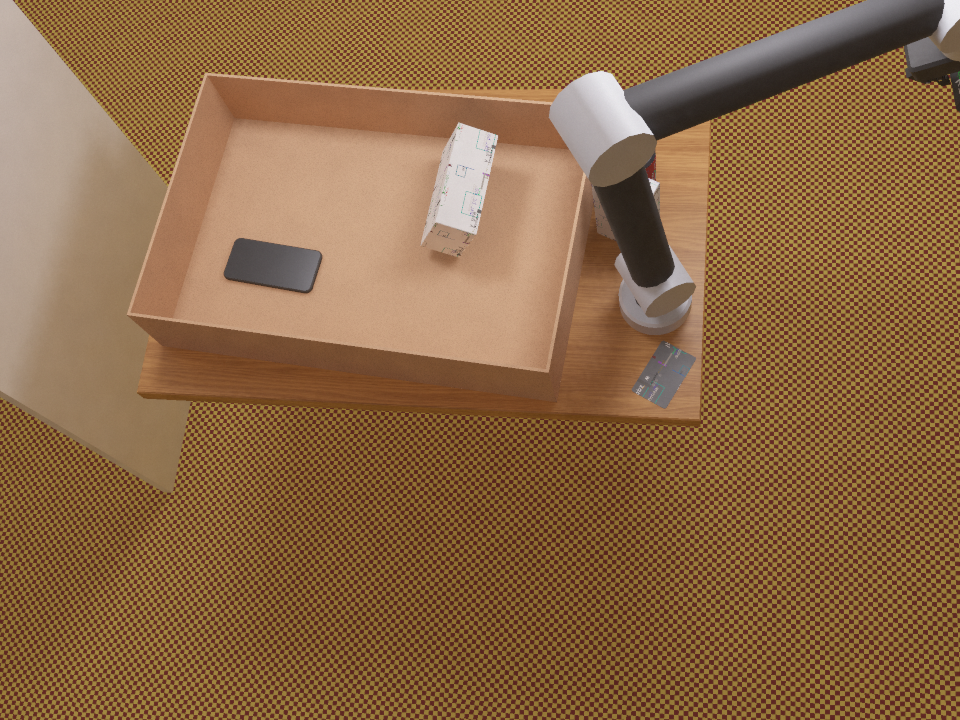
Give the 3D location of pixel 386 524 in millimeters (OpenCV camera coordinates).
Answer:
(-182, 320, 2172)

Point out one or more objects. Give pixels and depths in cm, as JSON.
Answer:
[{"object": "phone", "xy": [273, 265], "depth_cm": 167.5}]

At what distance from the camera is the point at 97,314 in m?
1.945

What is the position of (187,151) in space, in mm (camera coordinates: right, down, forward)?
(-434, -309, 1656)

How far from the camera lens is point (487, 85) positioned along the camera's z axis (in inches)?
98.14

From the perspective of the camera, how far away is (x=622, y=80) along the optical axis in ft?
8.017

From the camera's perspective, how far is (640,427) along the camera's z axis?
2162 mm

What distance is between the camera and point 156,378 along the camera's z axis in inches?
64.99

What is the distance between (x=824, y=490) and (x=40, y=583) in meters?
1.543

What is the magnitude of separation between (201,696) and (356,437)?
57.1 centimetres

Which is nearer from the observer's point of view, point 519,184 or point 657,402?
point 657,402

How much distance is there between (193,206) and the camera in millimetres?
1696

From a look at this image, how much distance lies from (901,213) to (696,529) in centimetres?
76.8

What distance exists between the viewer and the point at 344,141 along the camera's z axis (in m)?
1.743

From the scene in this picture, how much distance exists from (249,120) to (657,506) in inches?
39.96

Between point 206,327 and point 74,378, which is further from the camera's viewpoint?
point 74,378

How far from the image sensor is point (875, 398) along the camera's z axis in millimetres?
2112
